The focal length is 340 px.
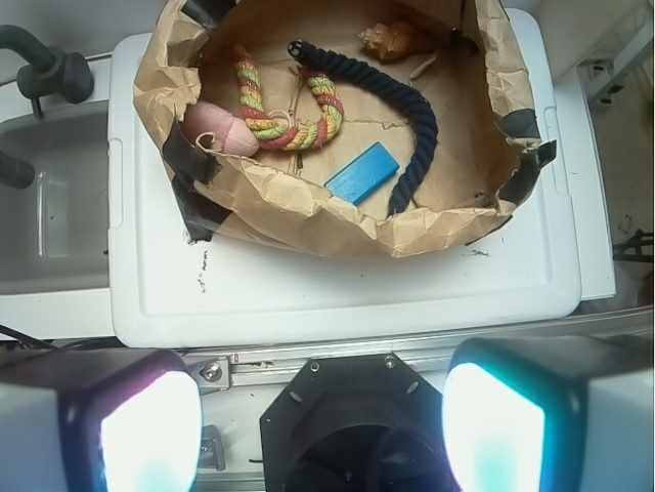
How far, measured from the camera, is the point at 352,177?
28.7cm

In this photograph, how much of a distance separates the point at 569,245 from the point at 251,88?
30.3 centimetres

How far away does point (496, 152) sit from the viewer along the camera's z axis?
253 millimetres

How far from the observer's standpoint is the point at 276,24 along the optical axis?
28.5cm

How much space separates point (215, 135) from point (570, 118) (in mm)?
314

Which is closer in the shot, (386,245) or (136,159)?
(386,245)

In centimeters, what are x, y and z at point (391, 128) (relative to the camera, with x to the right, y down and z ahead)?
(7.1, -10.8, 29.7)

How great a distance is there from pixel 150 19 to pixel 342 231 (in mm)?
274

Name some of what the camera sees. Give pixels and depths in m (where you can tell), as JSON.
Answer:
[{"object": "block", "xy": [361, 172], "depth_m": 0.287}, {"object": "black base plate", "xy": [338, 429]}]

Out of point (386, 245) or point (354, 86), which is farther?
point (354, 86)

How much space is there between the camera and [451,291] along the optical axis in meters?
0.278

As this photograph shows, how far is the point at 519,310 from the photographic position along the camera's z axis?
0.274 metres

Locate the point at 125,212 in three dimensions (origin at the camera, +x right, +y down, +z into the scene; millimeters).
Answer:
(-162, -33, 290)

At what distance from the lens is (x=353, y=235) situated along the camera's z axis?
7.15 inches

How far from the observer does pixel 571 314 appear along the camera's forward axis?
11.01 inches

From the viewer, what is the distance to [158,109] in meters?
0.200

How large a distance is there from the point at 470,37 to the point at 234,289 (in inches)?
10.47
